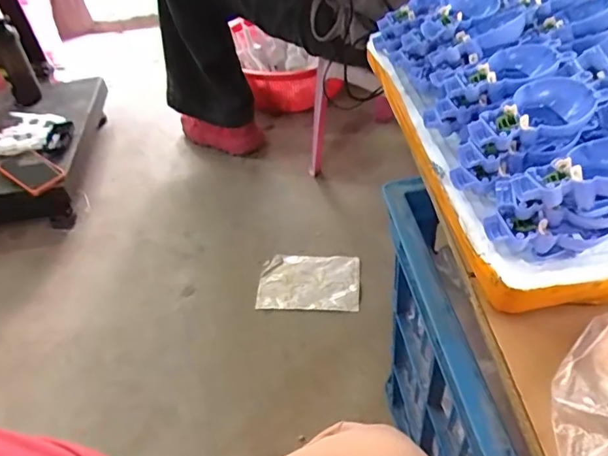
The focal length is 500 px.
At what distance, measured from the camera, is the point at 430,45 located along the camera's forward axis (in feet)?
1.72

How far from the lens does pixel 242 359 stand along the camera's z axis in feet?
2.87

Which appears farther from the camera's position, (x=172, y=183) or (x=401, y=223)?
(x=172, y=183)

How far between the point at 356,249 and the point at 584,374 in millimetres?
720

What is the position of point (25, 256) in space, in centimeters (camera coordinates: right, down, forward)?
(-61.0, 6.2, 109.3)

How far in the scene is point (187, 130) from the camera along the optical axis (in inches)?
53.81

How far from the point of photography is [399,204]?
0.51 meters

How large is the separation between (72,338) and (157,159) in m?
0.51

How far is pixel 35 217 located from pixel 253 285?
557mm

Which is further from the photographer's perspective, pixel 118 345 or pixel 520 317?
pixel 118 345

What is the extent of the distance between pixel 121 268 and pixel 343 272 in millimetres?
476

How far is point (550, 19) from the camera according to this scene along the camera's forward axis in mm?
501

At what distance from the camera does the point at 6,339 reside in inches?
37.90

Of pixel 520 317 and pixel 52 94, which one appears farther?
pixel 52 94

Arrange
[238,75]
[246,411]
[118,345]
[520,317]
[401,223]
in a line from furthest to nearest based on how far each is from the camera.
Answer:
1. [238,75]
2. [118,345]
3. [246,411]
4. [401,223]
5. [520,317]

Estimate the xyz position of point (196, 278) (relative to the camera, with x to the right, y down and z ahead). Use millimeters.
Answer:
(-219, 103, 1019)

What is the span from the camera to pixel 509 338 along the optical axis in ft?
1.24

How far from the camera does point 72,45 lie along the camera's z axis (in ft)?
6.72

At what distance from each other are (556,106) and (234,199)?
882 mm

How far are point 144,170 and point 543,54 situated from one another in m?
1.02

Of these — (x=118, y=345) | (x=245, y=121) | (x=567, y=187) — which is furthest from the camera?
(x=245, y=121)

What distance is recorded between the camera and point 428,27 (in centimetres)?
52.0

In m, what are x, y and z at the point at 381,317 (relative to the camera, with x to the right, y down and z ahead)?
(0.139, 0.161, 0.900)
